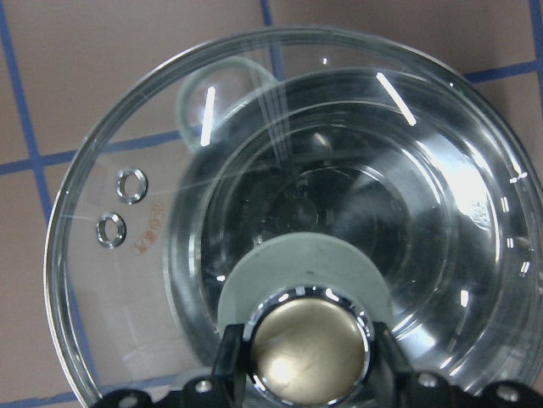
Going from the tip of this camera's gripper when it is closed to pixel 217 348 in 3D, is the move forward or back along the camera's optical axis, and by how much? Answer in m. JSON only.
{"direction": "forward", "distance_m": 0.064}

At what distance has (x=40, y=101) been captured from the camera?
15.01 inches

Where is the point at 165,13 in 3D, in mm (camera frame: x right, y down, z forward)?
(-104, -179, 370)

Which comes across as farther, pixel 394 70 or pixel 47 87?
pixel 47 87

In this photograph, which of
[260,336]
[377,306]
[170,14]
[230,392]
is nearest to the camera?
[230,392]

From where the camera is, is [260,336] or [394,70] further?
[394,70]

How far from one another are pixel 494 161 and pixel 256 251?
12.9 centimetres

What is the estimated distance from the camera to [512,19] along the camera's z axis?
365 millimetres

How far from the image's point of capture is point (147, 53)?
14.74 inches

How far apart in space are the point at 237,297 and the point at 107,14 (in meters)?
0.333

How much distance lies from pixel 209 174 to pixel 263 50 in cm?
7.3

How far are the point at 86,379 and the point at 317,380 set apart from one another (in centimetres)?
12.4

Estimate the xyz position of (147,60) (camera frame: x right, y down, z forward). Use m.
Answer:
(-0.122, -0.136, 0.375)

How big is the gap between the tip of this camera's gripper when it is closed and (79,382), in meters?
0.115

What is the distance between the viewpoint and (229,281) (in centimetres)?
16.8

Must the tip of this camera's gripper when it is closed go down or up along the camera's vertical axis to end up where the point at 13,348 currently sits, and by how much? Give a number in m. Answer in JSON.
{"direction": "down", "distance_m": 0.094}

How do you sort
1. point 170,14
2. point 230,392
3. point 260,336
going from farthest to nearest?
point 170,14 > point 260,336 > point 230,392

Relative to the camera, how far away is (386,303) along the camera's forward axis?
16.3cm

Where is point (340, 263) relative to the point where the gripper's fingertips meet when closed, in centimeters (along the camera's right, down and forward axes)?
(1.5, -3.4, 0.1)

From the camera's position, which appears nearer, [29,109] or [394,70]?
[394,70]

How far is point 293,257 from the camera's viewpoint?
16.1cm

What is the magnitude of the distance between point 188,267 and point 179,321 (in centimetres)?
3.3

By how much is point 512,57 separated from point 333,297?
351 millimetres

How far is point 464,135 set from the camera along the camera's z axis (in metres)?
0.200

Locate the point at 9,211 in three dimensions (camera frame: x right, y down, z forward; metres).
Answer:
(-0.268, 0.008, 0.396)

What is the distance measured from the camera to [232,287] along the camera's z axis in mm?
166

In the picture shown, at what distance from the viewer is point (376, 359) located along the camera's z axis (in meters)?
0.141
